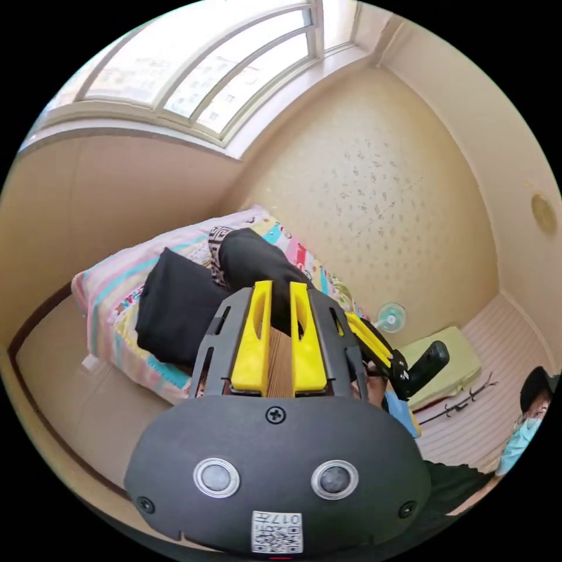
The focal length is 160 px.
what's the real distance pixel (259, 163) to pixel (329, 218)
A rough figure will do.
approximately 3 feet
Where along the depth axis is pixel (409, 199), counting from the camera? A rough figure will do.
approximately 4 feet
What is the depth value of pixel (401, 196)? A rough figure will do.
approximately 4 feet
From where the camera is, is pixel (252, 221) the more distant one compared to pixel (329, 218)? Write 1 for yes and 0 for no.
0
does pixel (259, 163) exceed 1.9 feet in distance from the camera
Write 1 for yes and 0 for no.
1
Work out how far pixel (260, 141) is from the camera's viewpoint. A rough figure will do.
approximately 4 feet
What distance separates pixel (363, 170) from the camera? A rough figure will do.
approximately 4 feet
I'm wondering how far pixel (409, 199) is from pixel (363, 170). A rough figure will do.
approximately 2 feet
